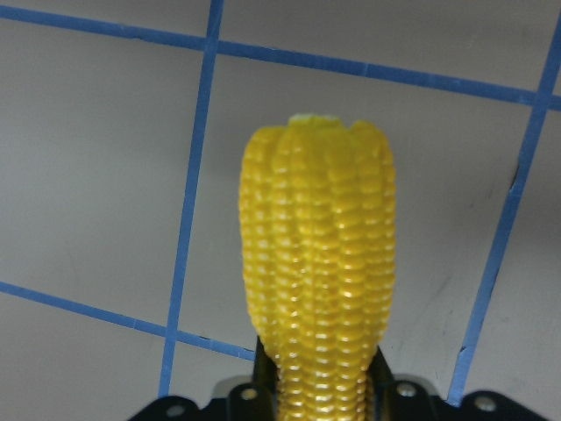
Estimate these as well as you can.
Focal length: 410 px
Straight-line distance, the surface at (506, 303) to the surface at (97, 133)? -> Around 344 millimetres, point to point.
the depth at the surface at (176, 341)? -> The depth is 350 millimetres.
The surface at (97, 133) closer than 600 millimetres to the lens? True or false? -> true
